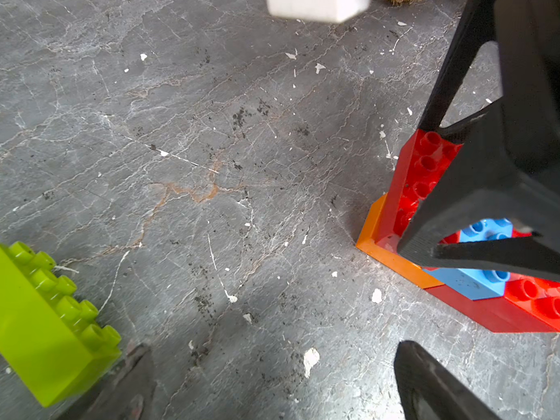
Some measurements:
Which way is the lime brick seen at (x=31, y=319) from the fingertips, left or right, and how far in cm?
left: 9.5
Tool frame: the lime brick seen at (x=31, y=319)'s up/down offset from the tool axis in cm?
up: 0.5
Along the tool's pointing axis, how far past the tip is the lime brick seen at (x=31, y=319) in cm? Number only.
1.3
